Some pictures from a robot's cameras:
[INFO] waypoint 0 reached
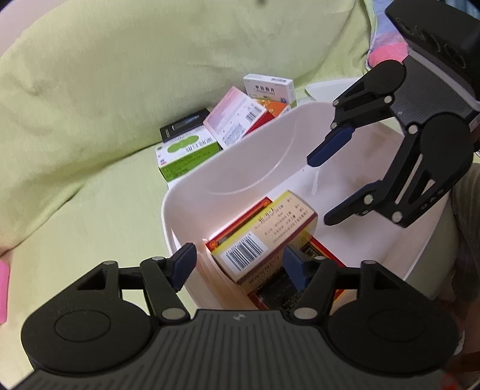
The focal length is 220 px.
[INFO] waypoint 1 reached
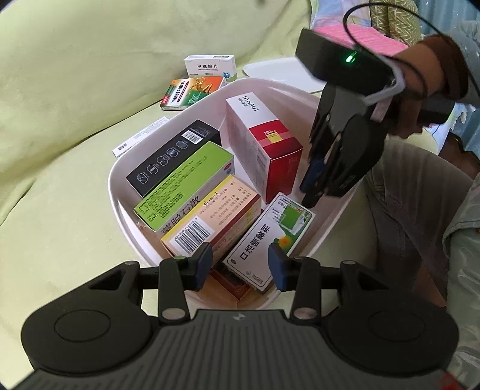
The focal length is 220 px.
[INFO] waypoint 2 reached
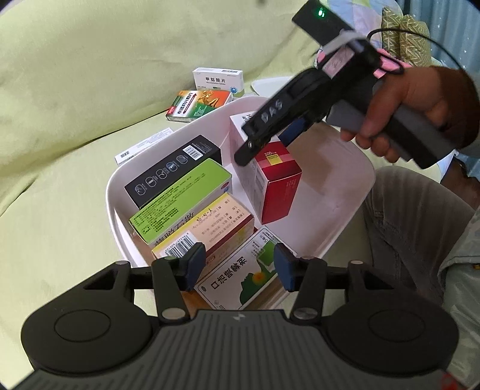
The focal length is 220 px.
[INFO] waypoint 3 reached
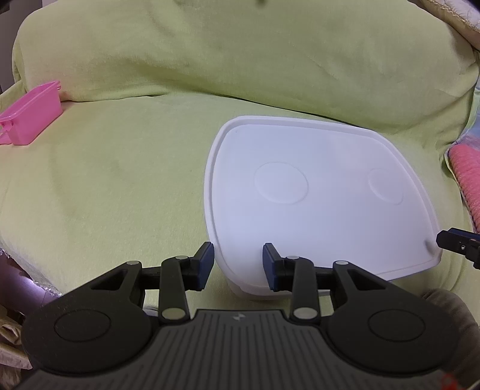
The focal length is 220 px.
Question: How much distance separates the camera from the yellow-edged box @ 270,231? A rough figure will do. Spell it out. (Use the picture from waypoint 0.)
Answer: Eight inches.

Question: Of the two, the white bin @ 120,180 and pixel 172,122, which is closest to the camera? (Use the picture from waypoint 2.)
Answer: The white bin @ 120,180.

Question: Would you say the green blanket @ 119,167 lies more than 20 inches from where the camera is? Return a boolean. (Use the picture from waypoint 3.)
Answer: False

